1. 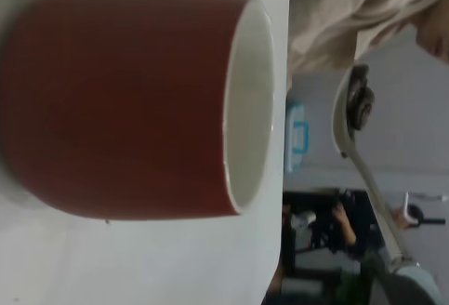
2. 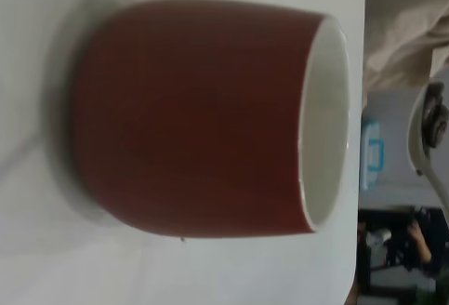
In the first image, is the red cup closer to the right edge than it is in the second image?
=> No
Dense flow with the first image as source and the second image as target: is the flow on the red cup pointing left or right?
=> Right
